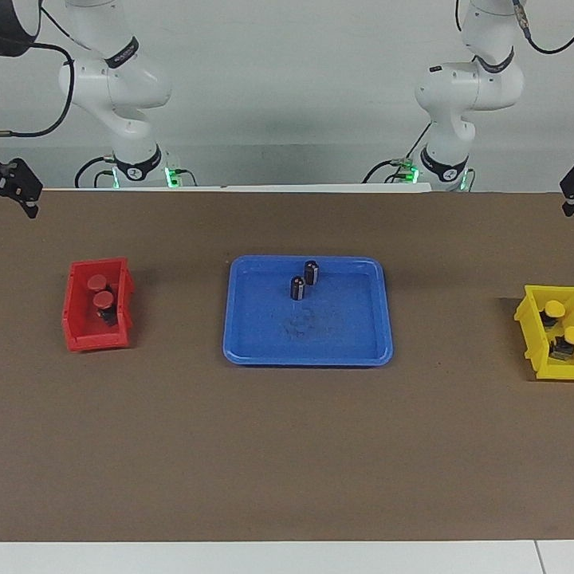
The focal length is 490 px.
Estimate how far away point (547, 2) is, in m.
1.497
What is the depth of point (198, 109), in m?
1.758
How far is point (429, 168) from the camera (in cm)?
131.3
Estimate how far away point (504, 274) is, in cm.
110.0
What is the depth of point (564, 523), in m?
0.804
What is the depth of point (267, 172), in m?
2.012
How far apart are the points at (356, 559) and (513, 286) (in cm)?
65.6
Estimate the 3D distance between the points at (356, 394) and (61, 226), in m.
0.791
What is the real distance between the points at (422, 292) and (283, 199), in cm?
41.6
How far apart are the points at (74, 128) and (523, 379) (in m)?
1.695
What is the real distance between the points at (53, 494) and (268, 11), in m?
1.403
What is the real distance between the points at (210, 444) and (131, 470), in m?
0.140
